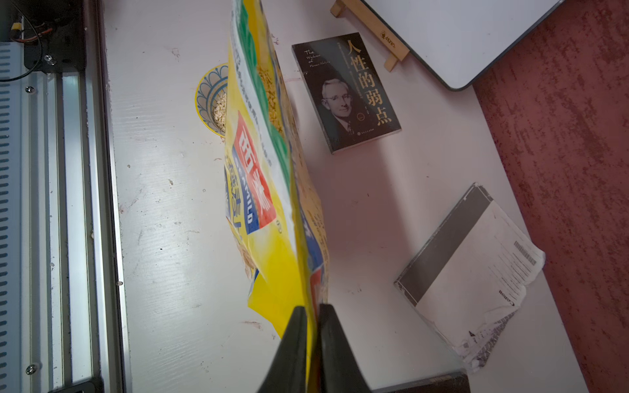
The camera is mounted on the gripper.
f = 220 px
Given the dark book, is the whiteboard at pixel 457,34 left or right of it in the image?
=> Right.
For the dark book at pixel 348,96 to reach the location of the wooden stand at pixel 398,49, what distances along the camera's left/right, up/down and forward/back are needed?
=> Right: 9.2cm / up: 7.7cm / back: 0.6cm.
